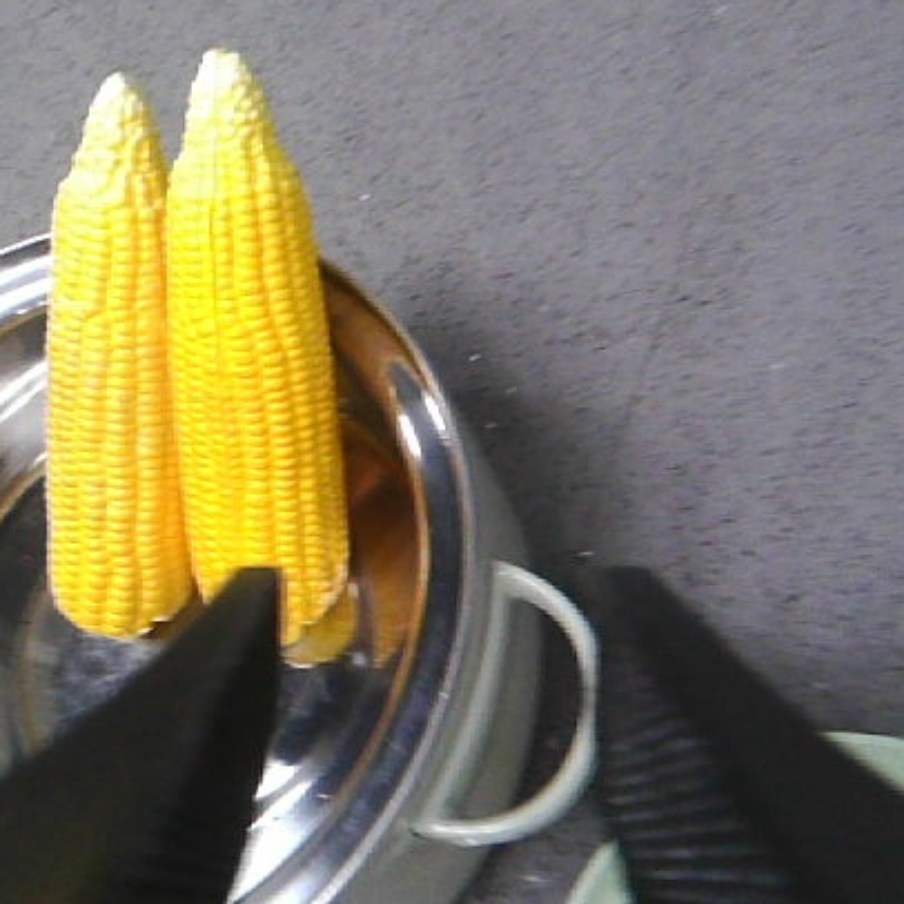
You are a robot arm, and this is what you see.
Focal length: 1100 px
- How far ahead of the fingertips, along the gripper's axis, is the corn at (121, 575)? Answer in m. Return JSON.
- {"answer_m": 0.206}
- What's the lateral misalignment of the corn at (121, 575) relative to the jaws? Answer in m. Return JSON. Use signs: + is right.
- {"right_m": -0.101}
